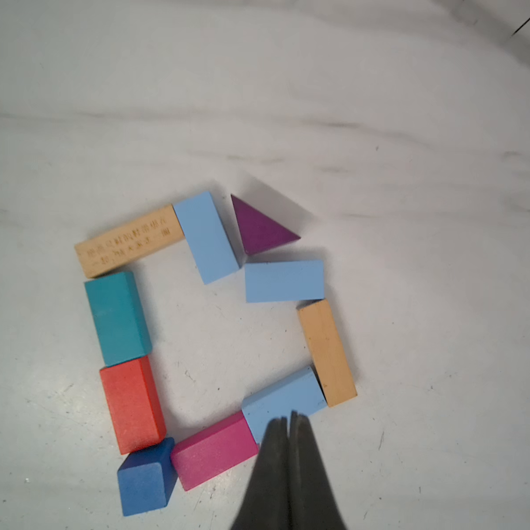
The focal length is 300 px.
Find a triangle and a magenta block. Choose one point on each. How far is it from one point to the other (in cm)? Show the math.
Triangle: pixel (260, 226), depth ≈ 20.6 cm
Magenta block: pixel (212, 451), depth ≈ 21.5 cm
Offset across the image ≈ 15.5 cm
Depth offset = 21.5 - 20.6 = 0.9 cm
Distance = √(offset across the image² + depth offset²) = √(15.5² + 0.9²) = 15.5 cm
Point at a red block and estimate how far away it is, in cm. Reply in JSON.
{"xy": [132, 403], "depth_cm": 21.0}
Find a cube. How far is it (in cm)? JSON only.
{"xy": [145, 480], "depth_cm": 19.4}
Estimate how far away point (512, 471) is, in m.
0.255
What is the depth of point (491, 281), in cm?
25.6
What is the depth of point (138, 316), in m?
0.216
